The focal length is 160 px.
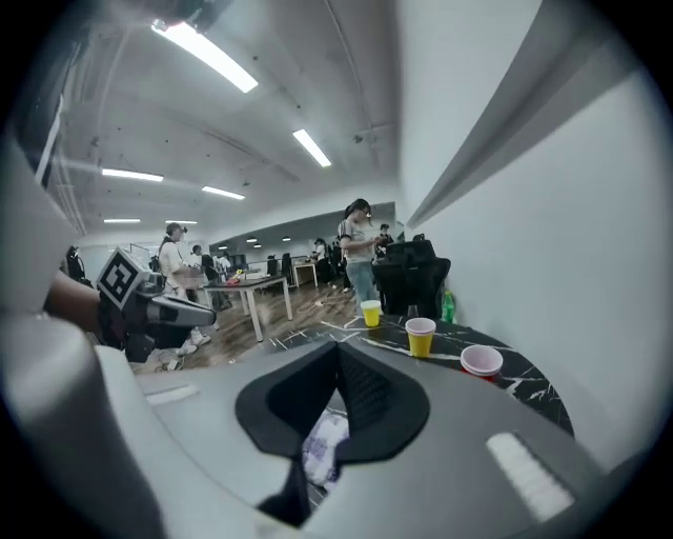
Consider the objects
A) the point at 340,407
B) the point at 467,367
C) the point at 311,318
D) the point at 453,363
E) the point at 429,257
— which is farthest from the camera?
the point at 311,318

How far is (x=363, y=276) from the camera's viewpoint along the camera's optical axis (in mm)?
1572

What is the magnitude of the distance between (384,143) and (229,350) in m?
4.559

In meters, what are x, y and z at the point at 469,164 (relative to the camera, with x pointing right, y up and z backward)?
(0.940, 0.718, -0.846)

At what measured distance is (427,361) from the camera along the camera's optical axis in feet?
1.058

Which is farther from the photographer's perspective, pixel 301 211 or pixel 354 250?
pixel 301 211

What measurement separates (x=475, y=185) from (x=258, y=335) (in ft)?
8.614

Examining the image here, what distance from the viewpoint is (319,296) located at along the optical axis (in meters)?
3.264

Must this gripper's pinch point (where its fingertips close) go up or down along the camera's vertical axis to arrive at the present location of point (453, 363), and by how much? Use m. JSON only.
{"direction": "down", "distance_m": 0.185}

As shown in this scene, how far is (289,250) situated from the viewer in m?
4.937

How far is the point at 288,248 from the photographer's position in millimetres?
4934

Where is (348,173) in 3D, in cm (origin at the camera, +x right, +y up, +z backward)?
(19.9, 227.9, -367.9)

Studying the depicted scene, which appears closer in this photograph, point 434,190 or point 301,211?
point 434,190

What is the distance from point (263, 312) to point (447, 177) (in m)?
3.272

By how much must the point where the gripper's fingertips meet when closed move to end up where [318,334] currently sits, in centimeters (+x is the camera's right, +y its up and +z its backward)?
(-7.6, -20.7, -43.7)

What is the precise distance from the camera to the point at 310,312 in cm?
250.5

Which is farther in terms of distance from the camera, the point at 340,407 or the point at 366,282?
the point at 366,282

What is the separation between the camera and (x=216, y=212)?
4.250 meters

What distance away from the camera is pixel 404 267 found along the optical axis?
976 mm

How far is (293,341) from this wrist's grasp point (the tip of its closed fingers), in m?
0.478

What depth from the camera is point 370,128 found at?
2.398 meters

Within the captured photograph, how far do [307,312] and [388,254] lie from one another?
1941mm

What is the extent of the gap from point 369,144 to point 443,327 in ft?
12.310

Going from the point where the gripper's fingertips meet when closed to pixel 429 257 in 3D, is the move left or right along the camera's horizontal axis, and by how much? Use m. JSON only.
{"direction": "right", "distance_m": 0.575}

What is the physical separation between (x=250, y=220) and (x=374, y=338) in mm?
5094

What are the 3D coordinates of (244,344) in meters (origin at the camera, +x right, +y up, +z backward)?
(-1.182, -1.003, -1.635)

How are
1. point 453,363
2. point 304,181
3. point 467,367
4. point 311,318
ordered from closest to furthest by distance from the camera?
point 467,367 < point 453,363 < point 311,318 < point 304,181
